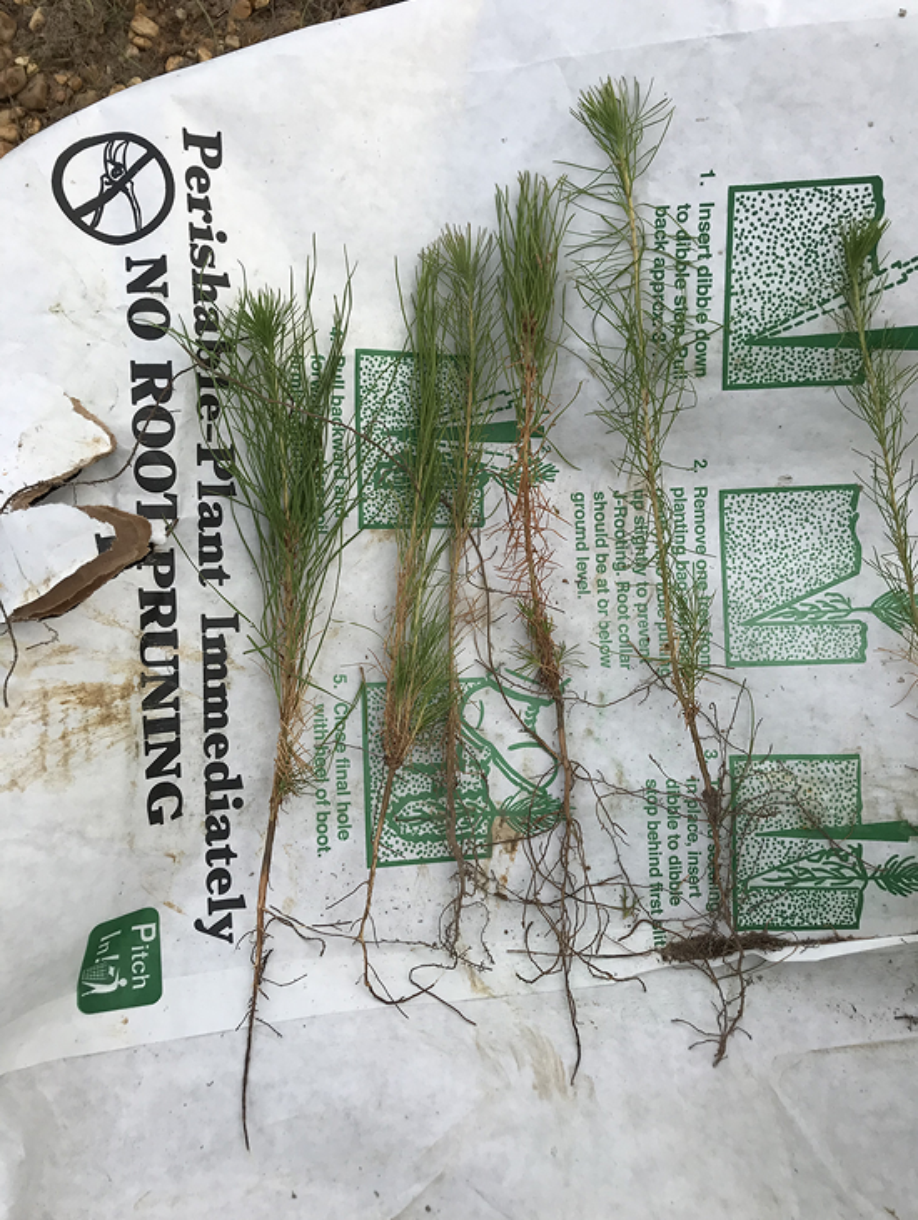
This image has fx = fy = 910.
Q: Is the separation between the spot at pixel (514,391) and the camera under 77 centimetres?
[A] Yes [B] No
A: A
Q: If I'm looking through this camera, how far away is the pine seedling at pixel (646,434)?
[A] 47 centimetres [B] 84 centimetres
A: A
Q: Report the depth value at the spot at pixel (42,286).
[A] 44 centimetres [B] 92 centimetres [C] 390 centimetres [D] 189 centimetres
A: A
Q: What's the camera depth reading for the spot at pixel (189,29)?
[A] 48 centimetres [B] 23 centimetres
A: A
